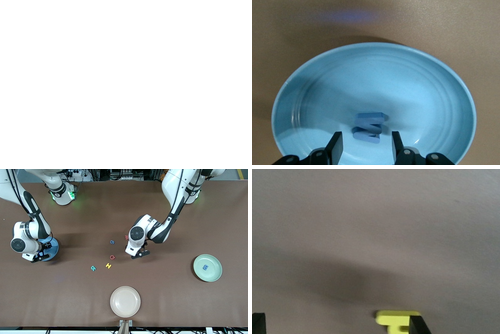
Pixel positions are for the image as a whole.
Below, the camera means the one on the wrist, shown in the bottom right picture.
From the hand's current position, the small yellow hooked letter near (395, 323) is to the right.
Along the tool axis, the small yellow hooked letter near (395, 323) sits beyond the tool tip by 1 inch.
